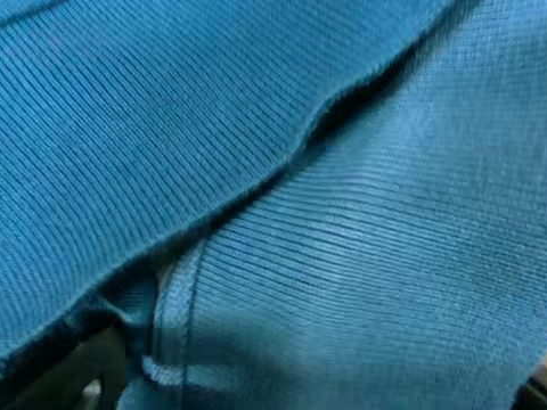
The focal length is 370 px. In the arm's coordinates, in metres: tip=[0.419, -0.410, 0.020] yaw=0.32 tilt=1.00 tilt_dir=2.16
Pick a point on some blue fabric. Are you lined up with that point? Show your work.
Blue fabric: pixel (358, 171)
Going straight down, the gripper lands at: (285, 336)
Offset right in the image: about 0.024 m
Offset up in the image: about 0.035 m
Image right, in the arm's axes = (cos(yaw), sin(yaw)) = (cos(0.32), sin(0.32)) = (0.949, 0.315)
Image up, in the arm's axes = (-sin(yaw), cos(yaw)) = (-0.315, 0.949)
Move = offset right * image right + offset up * image up = 0.024 * (0.949, 0.315) + 0.035 * (-0.315, 0.949) = (0.012, 0.041) m
Target = tip + move = (0.419, -0.410) + (0.012, 0.041) = (0.431, -0.369) m
Length of the move = sqrt(0.012^2 + 0.041^2) = 0.043 m
Lined up (within 0.02 m)? 0.043 >= 0.02, so no
